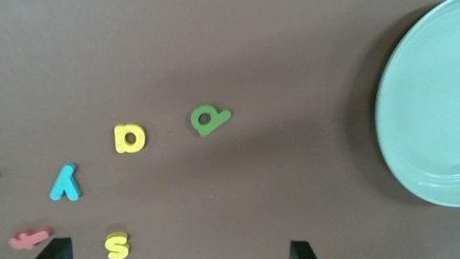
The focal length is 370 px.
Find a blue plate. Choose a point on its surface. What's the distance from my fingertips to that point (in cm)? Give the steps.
Where the fingertips would meet: at (184, 248), depth ≈ 16.4 cm
Blue plate: at (445, 91), depth ≈ 33.8 cm
Forward = object depth − fingertip depth = 33.8 − 16.4 = 17.4 cm
Right of the fingertips ≈ 22.9 cm
Down from the fingertips ≈ -8.1 cm
Distance = √(forward² + right² + down²) = √(17.4² + 22.9² + (-8.1)²) = 29.9 cm
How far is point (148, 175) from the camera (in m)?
0.332
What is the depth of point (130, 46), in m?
0.305
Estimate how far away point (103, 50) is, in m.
0.303
